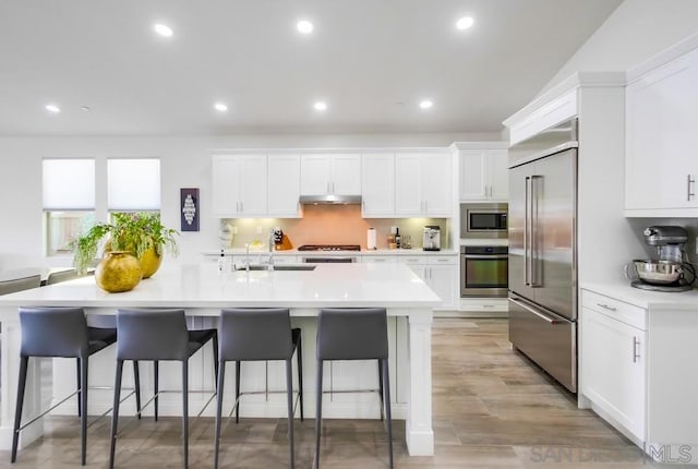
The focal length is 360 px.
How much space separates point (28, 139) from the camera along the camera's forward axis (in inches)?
232

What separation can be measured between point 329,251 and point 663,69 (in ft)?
12.7

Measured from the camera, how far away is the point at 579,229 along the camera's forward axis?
2.67 meters

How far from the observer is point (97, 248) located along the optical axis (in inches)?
93.4

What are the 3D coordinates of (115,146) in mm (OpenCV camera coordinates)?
(-3803, -1427, 5891)

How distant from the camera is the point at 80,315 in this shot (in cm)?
200

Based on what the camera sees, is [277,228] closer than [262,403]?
No

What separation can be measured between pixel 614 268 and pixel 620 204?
475 mm

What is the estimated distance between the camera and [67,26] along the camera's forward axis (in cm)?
375

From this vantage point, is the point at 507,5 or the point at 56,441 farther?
the point at 507,5

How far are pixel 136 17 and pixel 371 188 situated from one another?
11.0 feet

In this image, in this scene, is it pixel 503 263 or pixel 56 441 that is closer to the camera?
pixel 56 441

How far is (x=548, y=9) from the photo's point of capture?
11.6 ft

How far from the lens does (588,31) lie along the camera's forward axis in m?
3.86

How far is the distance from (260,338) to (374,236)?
12.6 ft

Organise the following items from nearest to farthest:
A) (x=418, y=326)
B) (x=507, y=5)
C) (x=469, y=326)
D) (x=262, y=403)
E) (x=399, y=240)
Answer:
(x=418, y=326) < (x=262, y=403) < (x=507, y=5) < (x=469, y=326) < (x=399, y=240)

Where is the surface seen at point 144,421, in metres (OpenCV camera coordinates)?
(-1.39, 1.27, 2.47)

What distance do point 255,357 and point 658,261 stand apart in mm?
2545

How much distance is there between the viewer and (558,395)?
2857 millimetres

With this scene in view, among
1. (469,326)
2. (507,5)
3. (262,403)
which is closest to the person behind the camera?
(262,403)

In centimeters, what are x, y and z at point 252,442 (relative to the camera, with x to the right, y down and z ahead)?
(-60, 128, 224)

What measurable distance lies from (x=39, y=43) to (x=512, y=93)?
18.3 ft

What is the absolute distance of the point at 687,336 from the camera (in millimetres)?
2020
